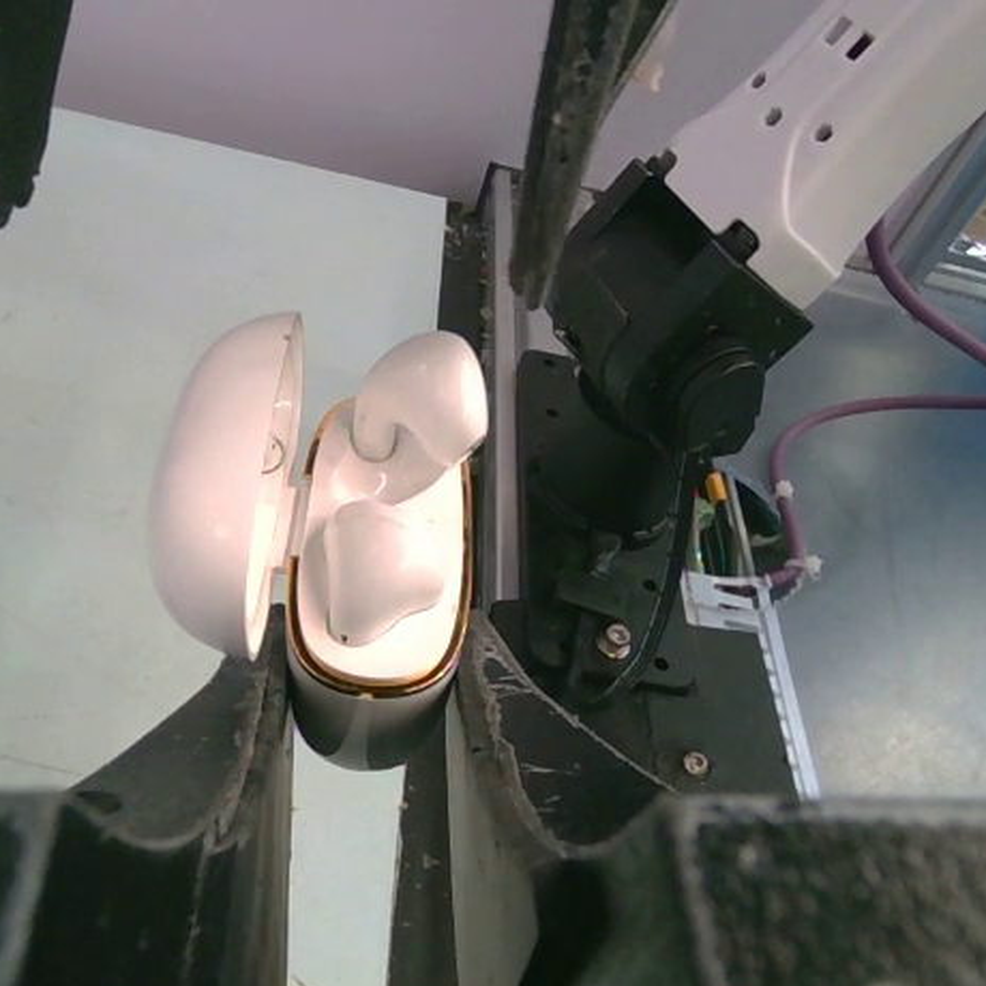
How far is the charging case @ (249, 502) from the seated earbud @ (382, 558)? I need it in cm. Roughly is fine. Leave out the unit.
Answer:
2
